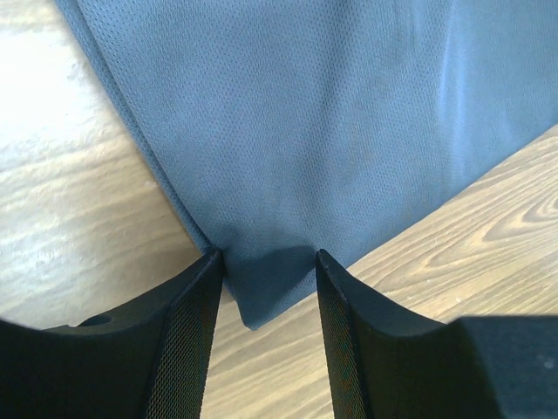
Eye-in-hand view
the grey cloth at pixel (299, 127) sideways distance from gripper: right 0.014 m
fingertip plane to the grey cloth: 0.041 m
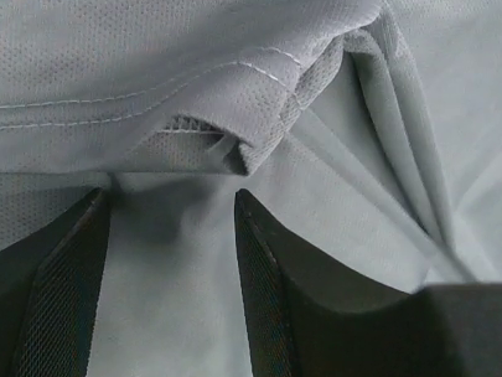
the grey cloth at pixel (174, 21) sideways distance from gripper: right 0.002 m
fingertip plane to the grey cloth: 0.037 m
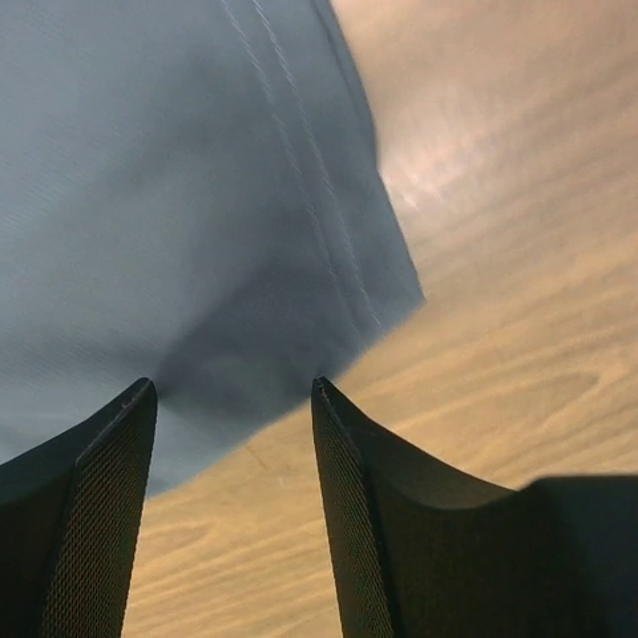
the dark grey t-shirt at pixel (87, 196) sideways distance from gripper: left 0.041 m
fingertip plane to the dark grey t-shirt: 0.042 m
